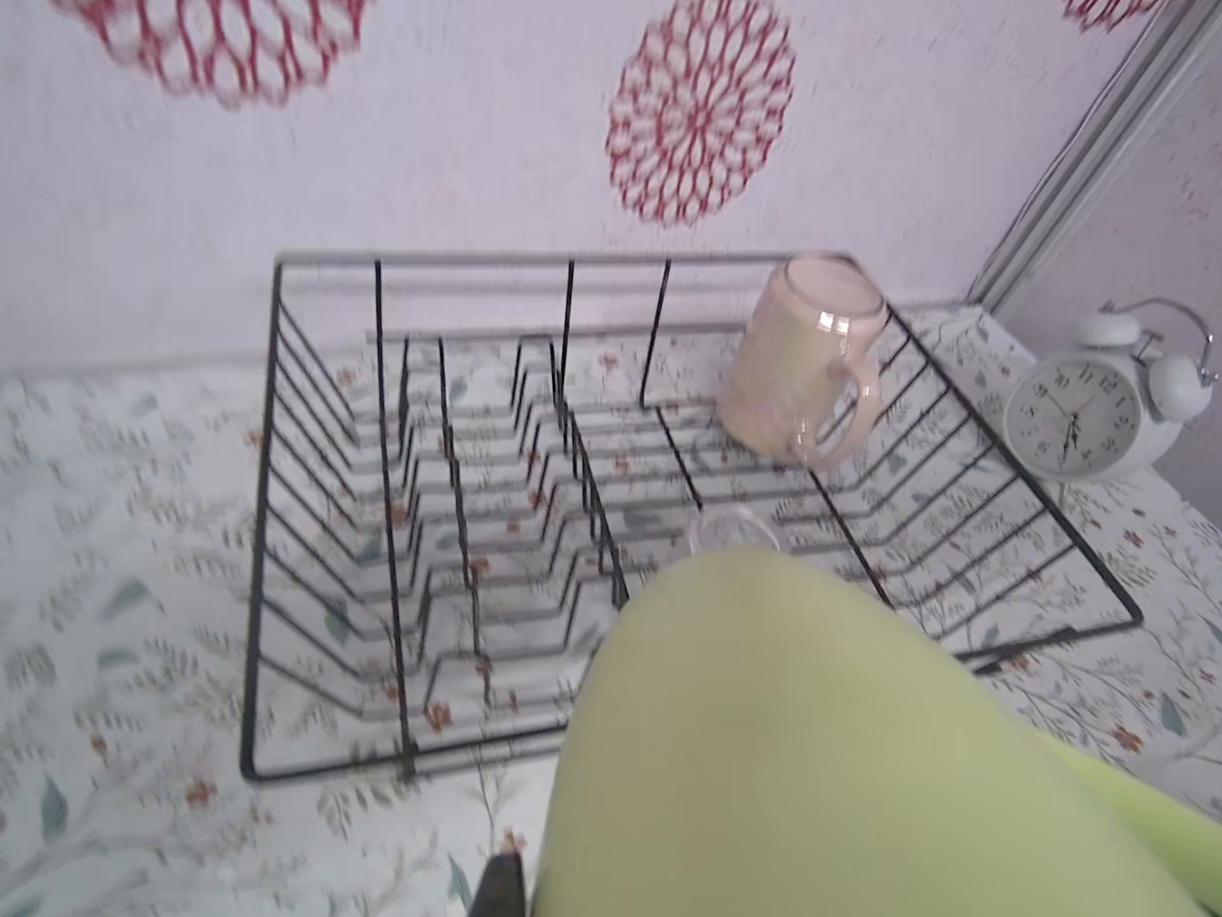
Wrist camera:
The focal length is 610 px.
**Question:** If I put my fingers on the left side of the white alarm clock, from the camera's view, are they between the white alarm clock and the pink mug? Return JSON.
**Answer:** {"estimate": "yes"}

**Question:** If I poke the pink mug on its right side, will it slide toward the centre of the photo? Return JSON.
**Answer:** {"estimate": "yes"}

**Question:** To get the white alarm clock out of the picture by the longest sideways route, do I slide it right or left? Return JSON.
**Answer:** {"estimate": "left"}

